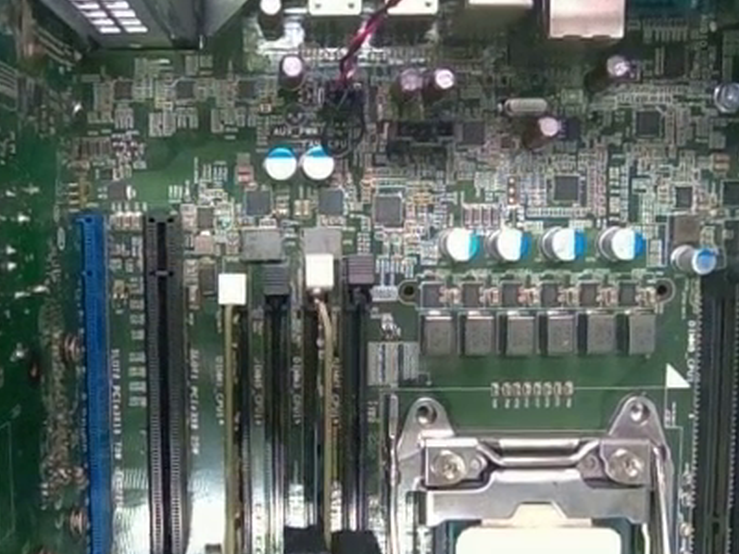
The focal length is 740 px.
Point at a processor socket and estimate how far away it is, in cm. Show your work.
Location: (536, 547)
Edges: (391, 527), (673, 530)
Size in the image = √((673 - 391)² + (530 - 527)²) = 282 px
Physical size ≈ 7.3 cm
Distance = focal length × physical size / size in the image = 740 × 7.3 / 282 = 19.2 cm
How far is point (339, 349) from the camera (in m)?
0.19
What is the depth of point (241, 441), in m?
0.19
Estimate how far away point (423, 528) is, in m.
0.19
